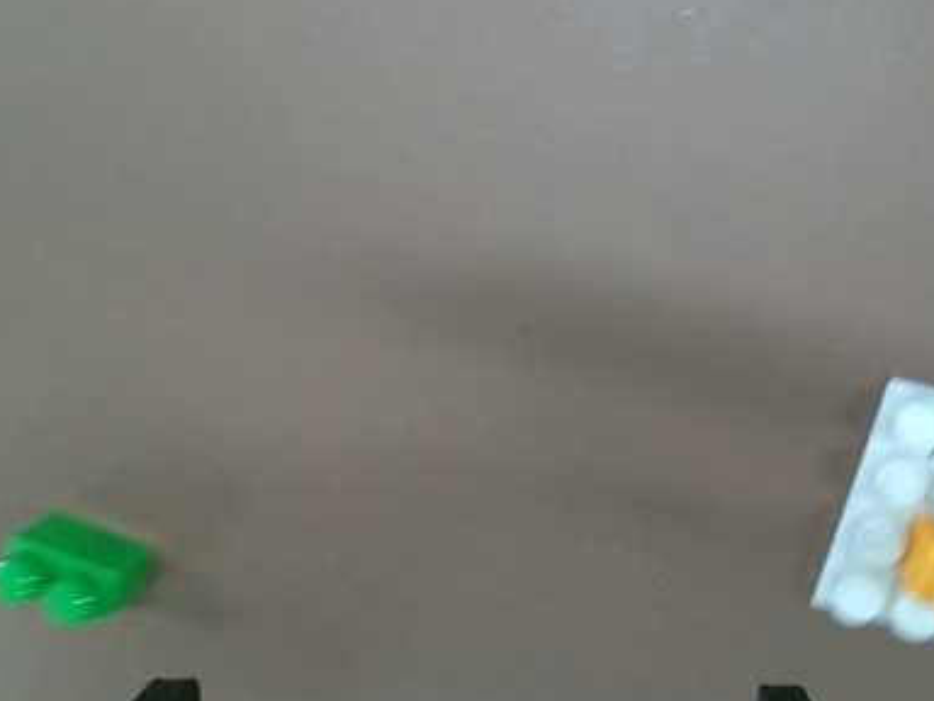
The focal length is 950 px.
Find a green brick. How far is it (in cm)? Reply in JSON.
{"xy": [69, 570], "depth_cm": 50.4}
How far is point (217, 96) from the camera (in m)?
0.480
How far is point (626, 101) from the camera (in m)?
0.458
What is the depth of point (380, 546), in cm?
52.8
